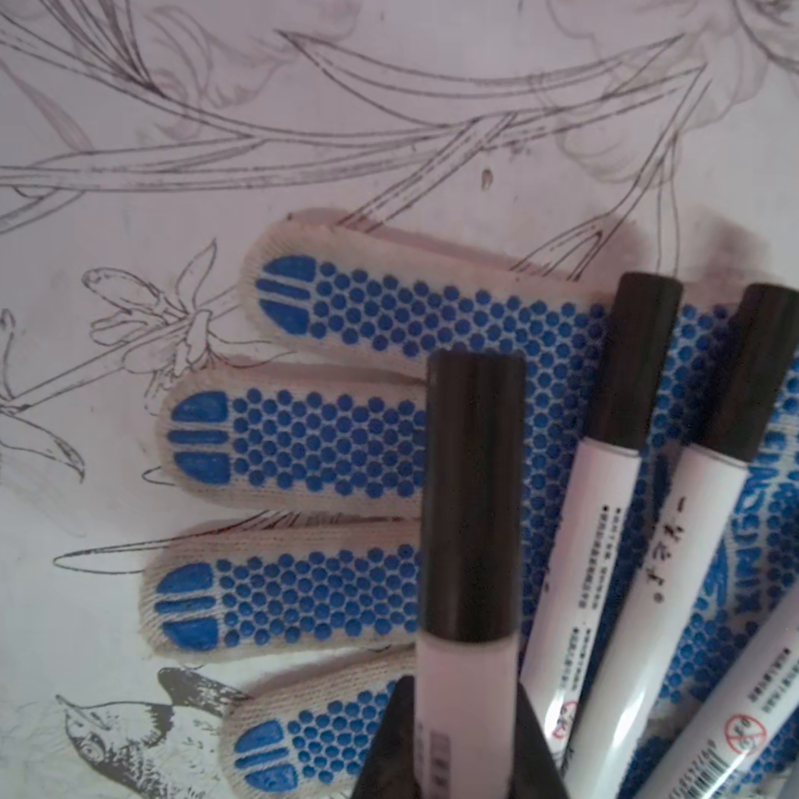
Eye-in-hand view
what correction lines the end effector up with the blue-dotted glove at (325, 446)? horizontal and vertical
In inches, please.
left 1.1, up 1.2

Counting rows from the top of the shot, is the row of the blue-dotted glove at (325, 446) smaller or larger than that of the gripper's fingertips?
smaller

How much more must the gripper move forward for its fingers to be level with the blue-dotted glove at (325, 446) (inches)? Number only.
1.5

